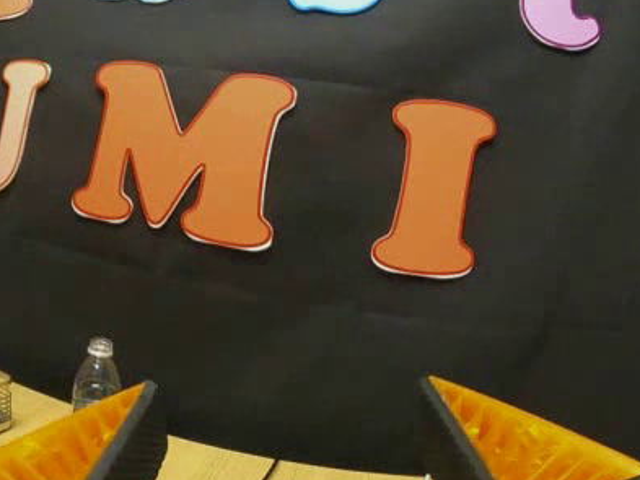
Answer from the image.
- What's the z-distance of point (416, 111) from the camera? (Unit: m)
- 0.745 meters.
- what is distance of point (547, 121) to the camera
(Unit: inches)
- 28.8 inches.
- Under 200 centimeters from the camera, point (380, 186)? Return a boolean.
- True
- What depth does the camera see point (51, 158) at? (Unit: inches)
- 31.7 inches.
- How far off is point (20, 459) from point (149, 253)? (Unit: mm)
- 736 millimeters.
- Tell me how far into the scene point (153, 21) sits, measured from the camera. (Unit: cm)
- 77.5 centimeters.
